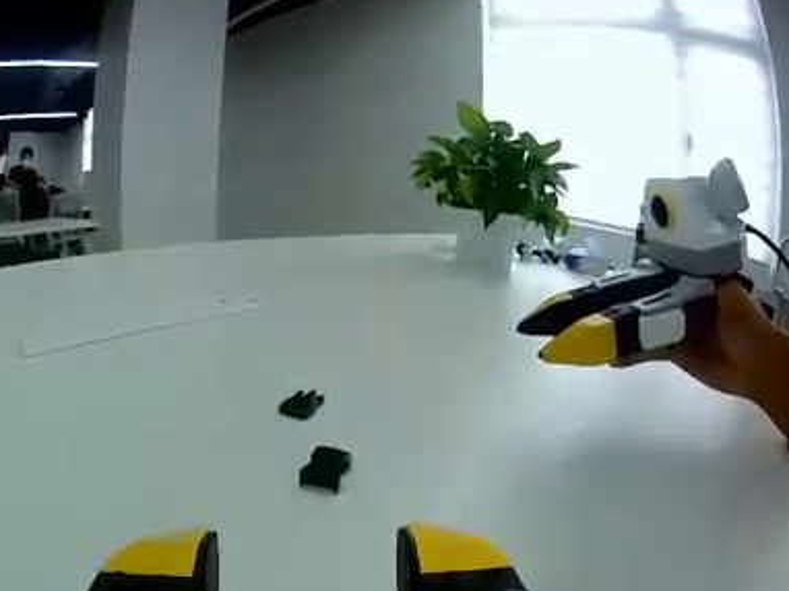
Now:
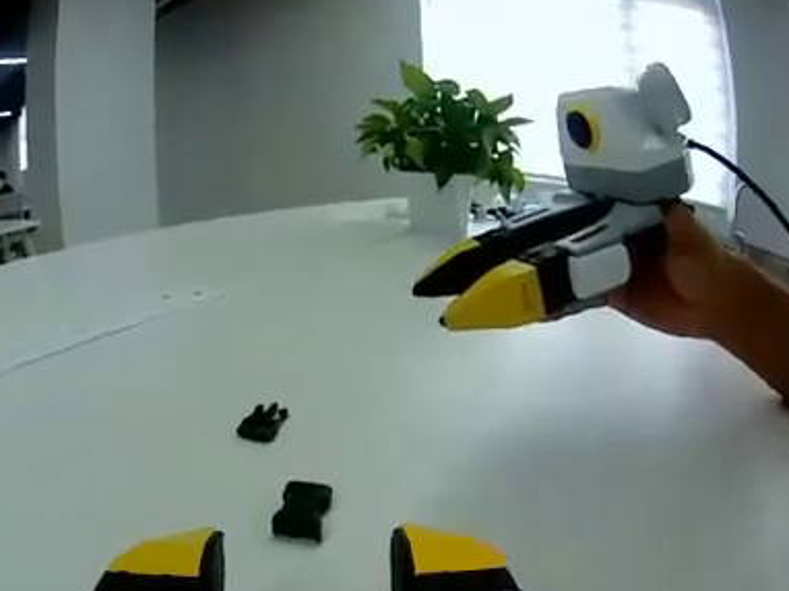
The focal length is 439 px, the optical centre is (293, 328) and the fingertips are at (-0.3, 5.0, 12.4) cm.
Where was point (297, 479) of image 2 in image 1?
[325, 445]
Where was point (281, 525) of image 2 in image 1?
[307, 477]
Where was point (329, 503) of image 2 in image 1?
[348, 466]
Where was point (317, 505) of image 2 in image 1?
[338, 466]
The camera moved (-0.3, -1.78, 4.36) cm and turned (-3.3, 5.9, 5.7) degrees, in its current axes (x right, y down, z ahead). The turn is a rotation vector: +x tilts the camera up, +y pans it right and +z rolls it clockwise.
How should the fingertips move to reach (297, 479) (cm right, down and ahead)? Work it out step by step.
Match in image 1: (325, 445)
Lens distortion: small
Without the rotation = (325, 445) rotated by (3.3, -5.9, -5.7) degrees = (290, 417)
Parallax in y = 417 - 479 = -62 px
Pixels from centre = 417 - 328 = 89 px
Depth = (focal length · move down - pixels from centre · move ahead) / parallax = (439 · (-1.78) - 89 · 4.36) / (-62) = (-781.42 - 388.04) / (-62) = -1169.46 / (-62) = 18.9 cm
Right of the camera ≈ 0.2 cm
Down from the camera ≈ 6.8 cm
Offset = (right, down, depth) - fingertips = (0.2, 6.8, 18.9) - (-0.3, 5.0, 12.4) = (0.5, 1.8, 6.5) cm
Between the fingers? no
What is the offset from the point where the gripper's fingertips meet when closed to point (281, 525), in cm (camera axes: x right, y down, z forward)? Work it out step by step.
Match in image 1: (307, 477)
Lens distortion: too large to triangulate
Depth ≈ 15.7 cm
Right of the camera ≈ -0.4 cm
Down from the camera ≈ 7.6 cm
Offset = (right, down, depth) - fingertips = (-0.4, 7.6, 15.7) - (-0.3, 5.0, 12.4) = (-0.1, 2.6, 3.3) cm
Between the fingers? no
